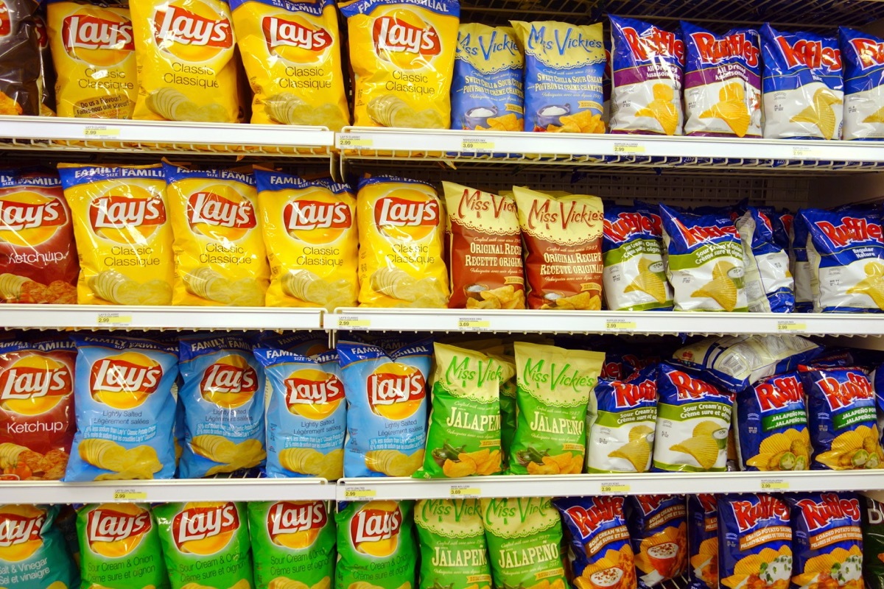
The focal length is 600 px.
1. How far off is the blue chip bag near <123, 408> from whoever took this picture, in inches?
~56.3 in
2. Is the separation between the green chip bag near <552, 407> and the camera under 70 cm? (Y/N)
N
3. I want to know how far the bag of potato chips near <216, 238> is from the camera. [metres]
~1.429 m
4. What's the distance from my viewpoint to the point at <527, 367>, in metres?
~1.521 m
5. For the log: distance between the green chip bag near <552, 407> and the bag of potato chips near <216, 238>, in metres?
~0.912 m
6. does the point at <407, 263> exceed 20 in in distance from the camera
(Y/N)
Y
